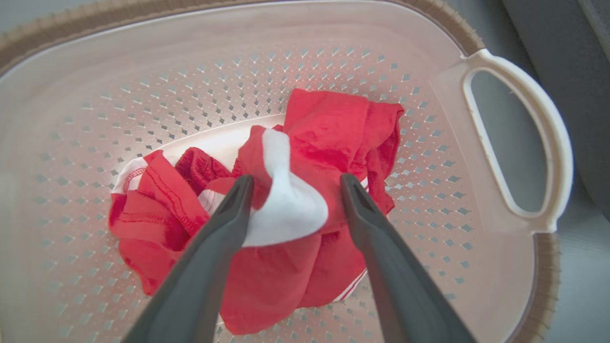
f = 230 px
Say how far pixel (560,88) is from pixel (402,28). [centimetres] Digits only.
28.2
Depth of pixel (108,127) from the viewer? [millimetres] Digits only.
167
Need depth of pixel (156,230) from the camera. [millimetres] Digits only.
159
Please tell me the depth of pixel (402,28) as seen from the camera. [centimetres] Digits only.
15.6
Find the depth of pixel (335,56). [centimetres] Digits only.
18.6
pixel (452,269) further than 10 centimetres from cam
Yes.
